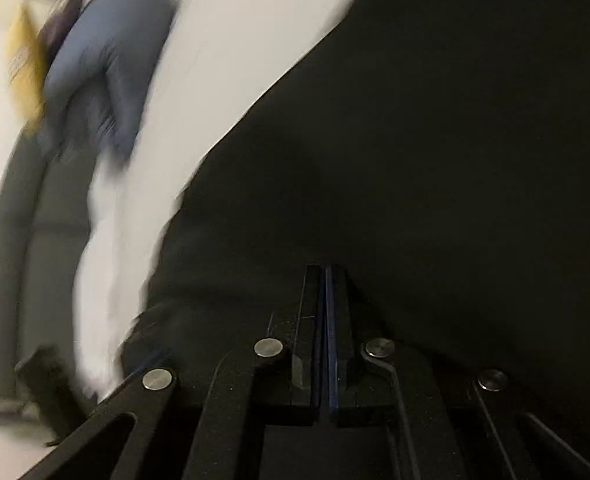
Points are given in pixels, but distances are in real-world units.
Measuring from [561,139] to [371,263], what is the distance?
85mm

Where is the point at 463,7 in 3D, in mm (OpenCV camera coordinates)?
(71, -98, 119)

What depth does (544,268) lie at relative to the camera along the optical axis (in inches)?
3.70

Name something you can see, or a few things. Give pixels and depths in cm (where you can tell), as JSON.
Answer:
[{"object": "yellow cushion", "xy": [26, 65]}, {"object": "black pants", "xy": [543, 129], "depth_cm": 9.4}, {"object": "dark sofa", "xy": [31, 228], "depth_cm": 168.4}]

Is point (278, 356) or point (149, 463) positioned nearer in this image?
point (149, 463)

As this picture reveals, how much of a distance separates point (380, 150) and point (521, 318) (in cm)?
8.9

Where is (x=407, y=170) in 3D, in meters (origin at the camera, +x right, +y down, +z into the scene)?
(0.045, -0.027, 0.137)

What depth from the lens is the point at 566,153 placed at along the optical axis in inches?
3.47

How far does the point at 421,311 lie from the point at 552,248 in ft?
0.168

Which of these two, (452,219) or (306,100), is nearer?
(452,219)

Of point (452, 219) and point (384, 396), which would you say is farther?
point (452, 219)

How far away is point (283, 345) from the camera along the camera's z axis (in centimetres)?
9.3

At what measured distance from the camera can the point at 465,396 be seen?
74 millimetres

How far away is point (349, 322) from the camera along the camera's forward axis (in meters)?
0.101

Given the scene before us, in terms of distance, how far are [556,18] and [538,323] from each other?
10.8cm

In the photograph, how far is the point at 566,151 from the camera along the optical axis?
8.8 cm

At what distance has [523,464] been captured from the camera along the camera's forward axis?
0.166 feet

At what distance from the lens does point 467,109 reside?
11.8 cm
